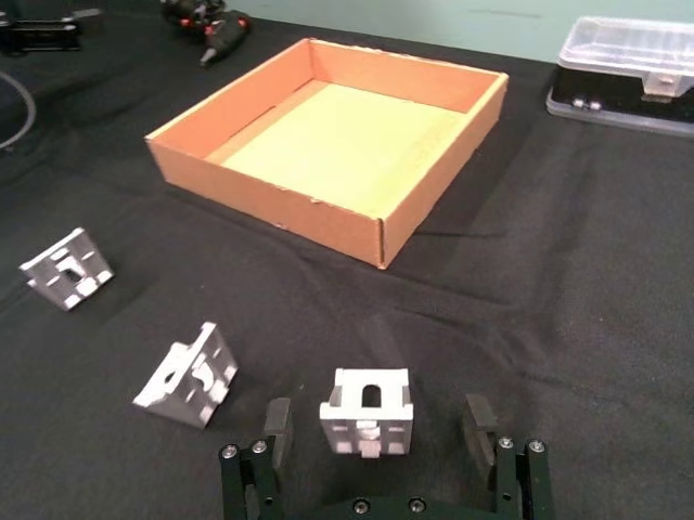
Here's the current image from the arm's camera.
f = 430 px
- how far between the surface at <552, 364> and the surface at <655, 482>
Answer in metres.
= 0.060
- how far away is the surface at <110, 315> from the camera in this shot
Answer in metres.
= 0.252
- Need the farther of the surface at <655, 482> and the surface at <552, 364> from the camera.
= surface at <552, 364>
